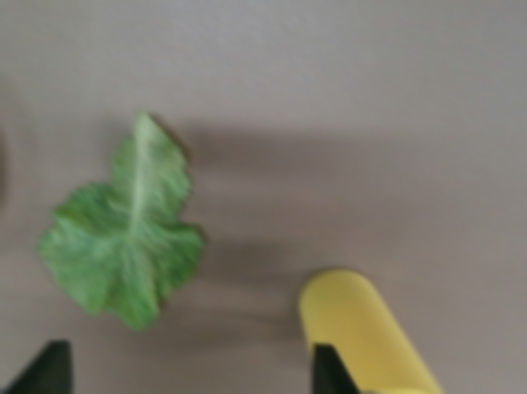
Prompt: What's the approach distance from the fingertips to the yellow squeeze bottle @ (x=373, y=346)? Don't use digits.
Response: five centimetres

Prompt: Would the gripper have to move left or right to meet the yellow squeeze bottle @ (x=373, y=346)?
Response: right

